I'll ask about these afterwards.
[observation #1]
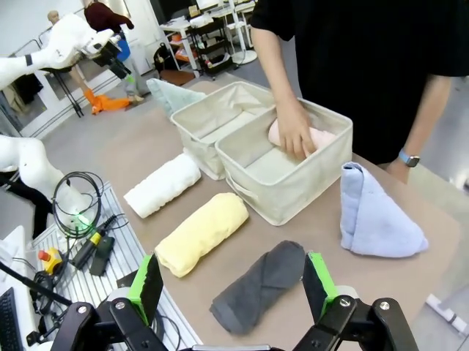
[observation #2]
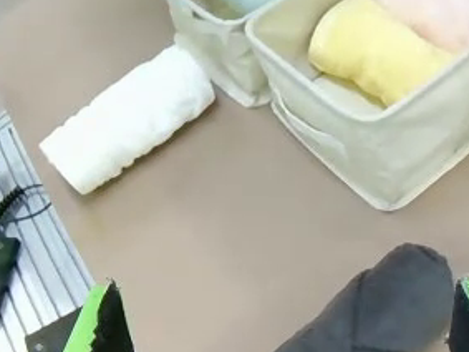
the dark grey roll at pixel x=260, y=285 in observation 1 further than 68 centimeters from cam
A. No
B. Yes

A

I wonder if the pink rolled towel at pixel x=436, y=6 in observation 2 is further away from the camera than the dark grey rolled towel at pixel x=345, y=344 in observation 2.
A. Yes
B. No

A

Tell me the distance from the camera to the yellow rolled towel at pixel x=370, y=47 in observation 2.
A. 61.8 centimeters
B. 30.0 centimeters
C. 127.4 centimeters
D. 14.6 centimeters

A

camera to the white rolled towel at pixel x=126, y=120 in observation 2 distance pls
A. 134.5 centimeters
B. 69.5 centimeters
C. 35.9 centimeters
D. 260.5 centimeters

B

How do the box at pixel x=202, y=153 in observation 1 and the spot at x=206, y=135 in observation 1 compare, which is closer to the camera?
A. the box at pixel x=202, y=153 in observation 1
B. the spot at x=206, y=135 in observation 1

A

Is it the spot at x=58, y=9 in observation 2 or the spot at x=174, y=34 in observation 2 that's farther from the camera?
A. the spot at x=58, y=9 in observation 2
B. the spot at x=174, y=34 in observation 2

A

